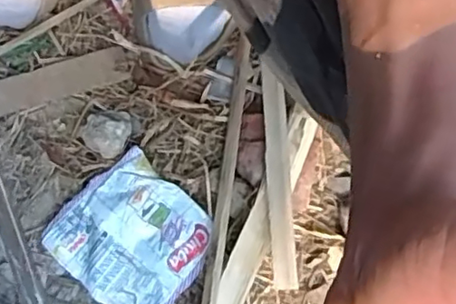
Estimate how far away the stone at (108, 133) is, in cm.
56.1
